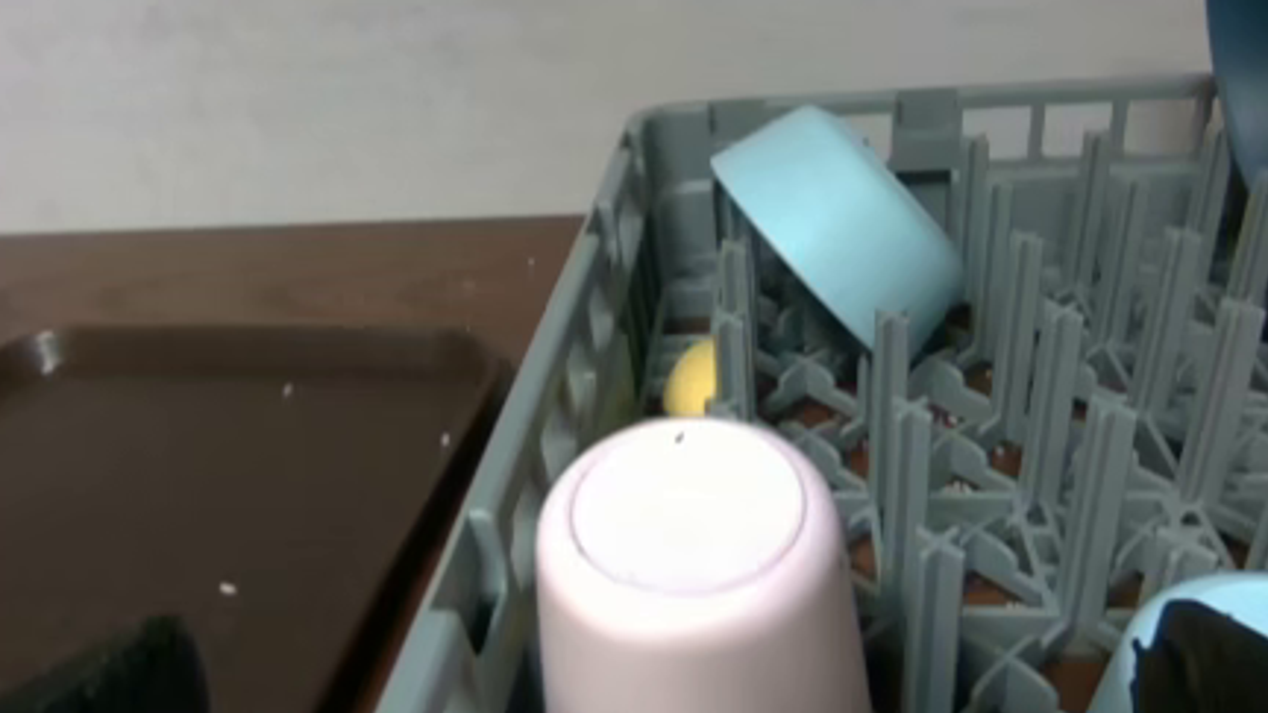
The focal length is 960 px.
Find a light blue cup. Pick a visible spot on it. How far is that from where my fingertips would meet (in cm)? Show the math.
Where the fingertips would meet: at (651, 691), depth ≈ 9.5 cm
Light blue cup: at (855, 239), depth ≈ 34.6 cm
Ahead = object depth - fingertip depth = 34.6 - 9.5 = 25.1 cm
Right of the fingertips ≈ 7.3 cm
Down from the fingertips ≈ -7.2 cm
Total distance = √(ahead² + right² + down²) = √(25.1² + 7.3² + (-7.2)²) = 27.1 cm
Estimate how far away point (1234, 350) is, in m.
0.295
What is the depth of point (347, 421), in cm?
44.2
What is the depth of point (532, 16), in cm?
57.1
